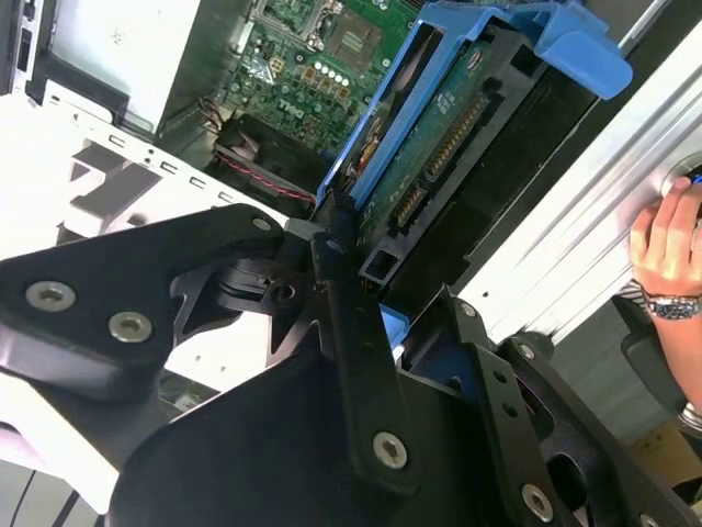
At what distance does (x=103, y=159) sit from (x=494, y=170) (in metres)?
0.464

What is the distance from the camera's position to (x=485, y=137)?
104mm

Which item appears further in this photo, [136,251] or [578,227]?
[578,227]

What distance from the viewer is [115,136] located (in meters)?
0.296

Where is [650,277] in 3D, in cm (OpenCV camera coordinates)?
(34.4, 1.8, 49.0)

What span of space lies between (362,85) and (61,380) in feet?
1.325

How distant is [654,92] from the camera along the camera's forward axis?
42.6 centimetres

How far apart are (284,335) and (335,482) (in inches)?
1.91

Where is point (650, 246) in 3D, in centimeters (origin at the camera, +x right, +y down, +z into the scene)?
(32.7, -1.6, 46.7)

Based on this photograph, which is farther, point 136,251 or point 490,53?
point 490,53

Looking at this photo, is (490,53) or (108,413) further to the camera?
(490,53)

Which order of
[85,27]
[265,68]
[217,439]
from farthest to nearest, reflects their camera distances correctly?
[265,68]
[85,27]
[217,439]

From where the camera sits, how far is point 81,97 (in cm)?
28.5

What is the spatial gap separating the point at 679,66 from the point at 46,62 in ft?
1.754

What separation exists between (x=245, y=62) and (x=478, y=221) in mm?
369

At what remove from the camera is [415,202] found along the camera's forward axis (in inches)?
4.45

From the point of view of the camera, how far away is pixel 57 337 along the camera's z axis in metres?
0.060

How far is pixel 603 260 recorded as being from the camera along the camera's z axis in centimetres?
53.0

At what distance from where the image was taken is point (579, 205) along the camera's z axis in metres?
0.493

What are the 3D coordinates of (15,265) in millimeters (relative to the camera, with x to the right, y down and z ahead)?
(-52, 1, 67)

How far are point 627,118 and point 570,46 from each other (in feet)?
1.441

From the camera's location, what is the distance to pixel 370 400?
7.0 centimetres

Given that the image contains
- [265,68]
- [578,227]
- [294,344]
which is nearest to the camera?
[294,344]
